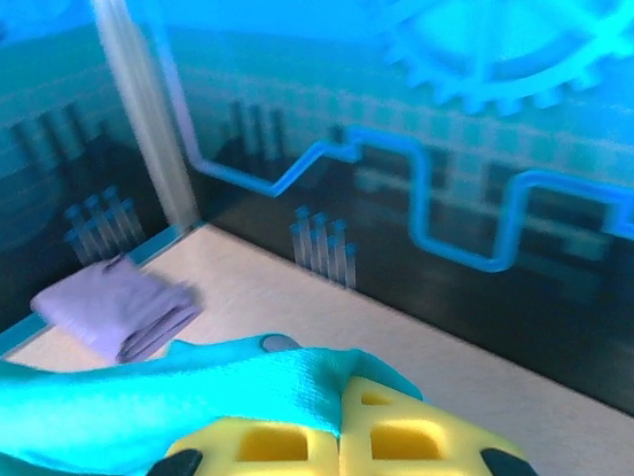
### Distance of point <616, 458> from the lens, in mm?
about 497 mm

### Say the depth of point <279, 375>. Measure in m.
about 0.074 m

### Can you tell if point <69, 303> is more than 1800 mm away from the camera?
no

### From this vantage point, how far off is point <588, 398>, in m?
about 0.557 m

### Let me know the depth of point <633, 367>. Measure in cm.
about 49.7 cm

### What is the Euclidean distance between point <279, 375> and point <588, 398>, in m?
about 0.625 m

